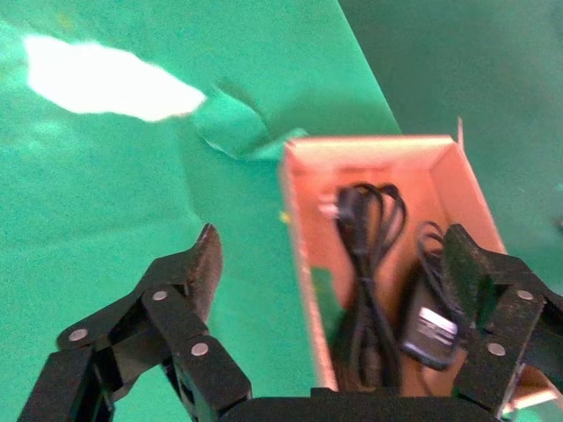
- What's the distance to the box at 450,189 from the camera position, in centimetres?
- Approx. 41.0 centimetres.
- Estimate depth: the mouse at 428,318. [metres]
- Approx. 0.329 metres.
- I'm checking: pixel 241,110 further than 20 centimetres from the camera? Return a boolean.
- True
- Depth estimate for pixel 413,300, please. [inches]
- Approx. 13.3 inches.
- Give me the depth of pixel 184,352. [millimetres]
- Approx. 84 millimetres.
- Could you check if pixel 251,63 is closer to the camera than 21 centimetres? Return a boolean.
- False
